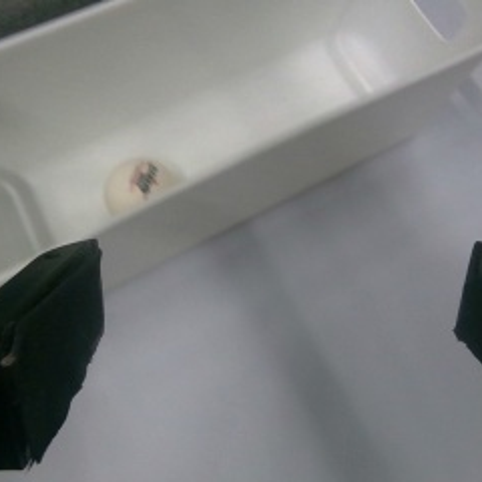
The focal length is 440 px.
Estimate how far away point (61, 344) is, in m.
0.072
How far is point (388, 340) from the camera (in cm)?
24.4
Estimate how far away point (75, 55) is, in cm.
20.5
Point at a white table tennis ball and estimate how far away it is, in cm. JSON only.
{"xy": [141, 177], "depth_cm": 22.6}
